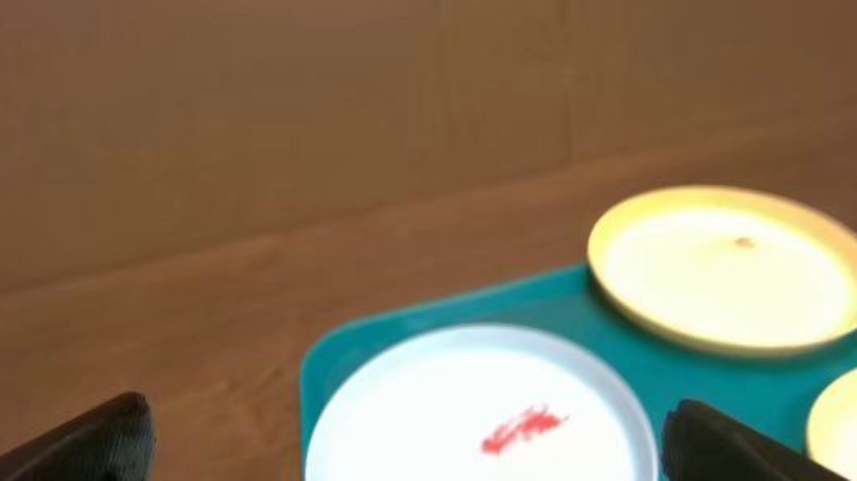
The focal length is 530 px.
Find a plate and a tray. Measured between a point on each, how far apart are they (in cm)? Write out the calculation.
Plate: pixel (482, 429), depth ~ 31.4 cm
Tray: pixel (763, 390), depth ~ 30.9 cm
Gap in the image plane ~ 16.8 cm
Depth gap = 31.4 - 30.9 = 0.5 cm
Straight-line distance = sqrt(gap in the image plane**2 + depth gap**2) = sqrt(16.8**2 + 0.5**2) = 16.8 cm
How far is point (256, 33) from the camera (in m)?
0.543
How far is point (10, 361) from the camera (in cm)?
47.3
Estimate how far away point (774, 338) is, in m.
0.334
